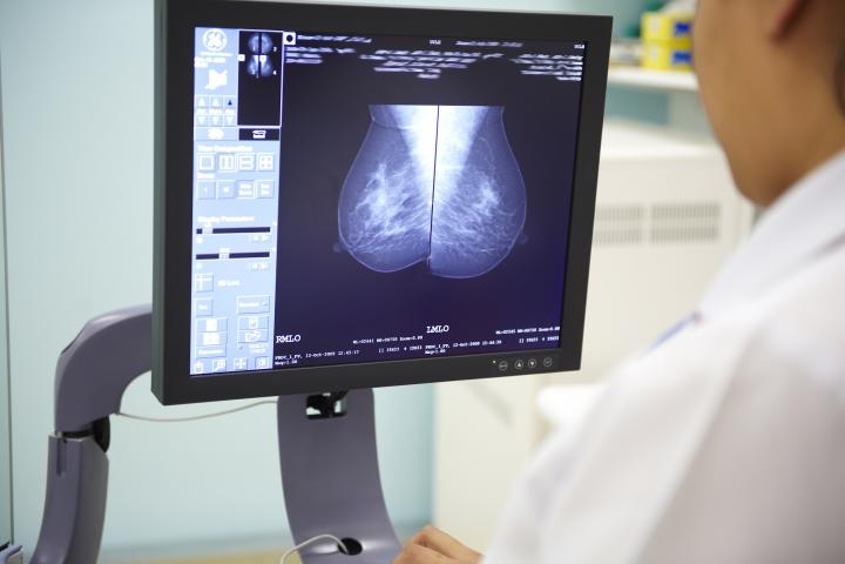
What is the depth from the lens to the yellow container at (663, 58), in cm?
231.2
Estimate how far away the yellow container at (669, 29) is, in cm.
230.5
